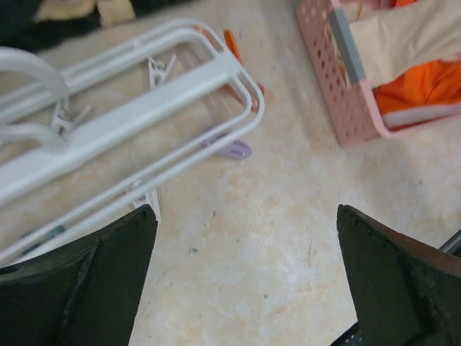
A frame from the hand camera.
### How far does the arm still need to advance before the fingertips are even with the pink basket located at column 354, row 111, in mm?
Roughly 189 mm ahead of the tips.

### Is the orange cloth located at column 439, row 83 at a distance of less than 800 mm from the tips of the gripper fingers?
yes

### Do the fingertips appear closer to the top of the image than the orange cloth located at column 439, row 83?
No.

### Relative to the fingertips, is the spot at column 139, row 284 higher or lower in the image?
The spot at column 139, row 284 is lower in the image.

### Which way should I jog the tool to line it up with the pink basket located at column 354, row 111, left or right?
Confirmed: right.

